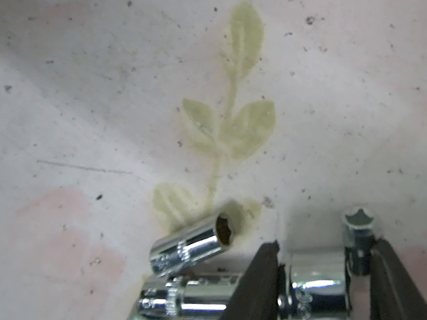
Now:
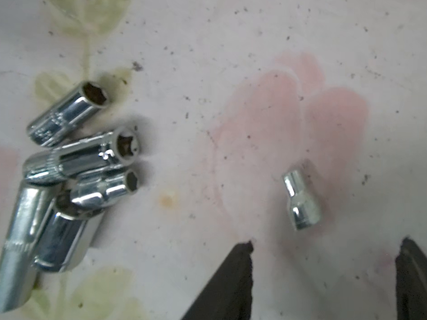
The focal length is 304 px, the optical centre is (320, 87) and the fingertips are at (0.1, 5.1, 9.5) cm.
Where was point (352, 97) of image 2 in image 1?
out of view
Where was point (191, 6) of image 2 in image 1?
[339, 153]
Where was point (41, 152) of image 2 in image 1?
[157, 282]
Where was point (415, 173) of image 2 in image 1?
out of view
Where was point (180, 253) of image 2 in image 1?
out of view
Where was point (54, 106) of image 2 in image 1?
[180, 235]
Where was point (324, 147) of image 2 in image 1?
out of view
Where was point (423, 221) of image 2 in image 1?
out of view
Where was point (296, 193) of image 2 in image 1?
out of view
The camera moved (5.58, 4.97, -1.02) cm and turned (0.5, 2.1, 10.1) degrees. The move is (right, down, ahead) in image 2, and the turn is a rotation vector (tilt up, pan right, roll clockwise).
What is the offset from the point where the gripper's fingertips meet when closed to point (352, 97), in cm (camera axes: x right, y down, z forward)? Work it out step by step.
In image 1: out of view, so can't triangulate
Estimated depth ≈ 11.0 cm
Right of the camera = (x - centre x) * depth / focal length = (352 - 320) * 11.0 / 304 = 1.2 cm
Down from the camera = (y - centre y) * depth / focal length = (97 - 87) * 11.0 / 304 = 0.4 cm
Offset = (right, down, depth) - fingertips = (1.2, 0.4, 11.0) - (0.1, 5.1, 9.5) = (1.1, -4.7, 1.5) cm
Between the fingers? no
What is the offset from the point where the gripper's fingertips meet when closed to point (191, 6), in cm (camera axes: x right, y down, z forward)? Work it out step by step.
In image 1: (339, 153)
Lens distortion: small
Without the rotation = (339, 153) rotated by (-0.5, -2.1, -10.1) degrees = (339, 152)
Disparity in x = 339 - 191 = 148 px
Pixels from centre = 339 - 320 = 19 px
Depth = (focal length * move right - pixels from centre * move ahead) / disparity = (304 * 5.58 - 19 * (-1.02)) / 148 = (1696.32 - (-19.38)) / 148 = 1715.7 / 148 = 11.6 cm
Right of the camera ≈ -4.9 cm
Down from the camera ≈ -2.9 cm
Offset = (right, down, depth) - fingertips = (-4.9, -2.9, 11.6) - (0.1, 5.1, 9.5) = (-5.0, -8.0, 2.1) cm
Between the fingers? no
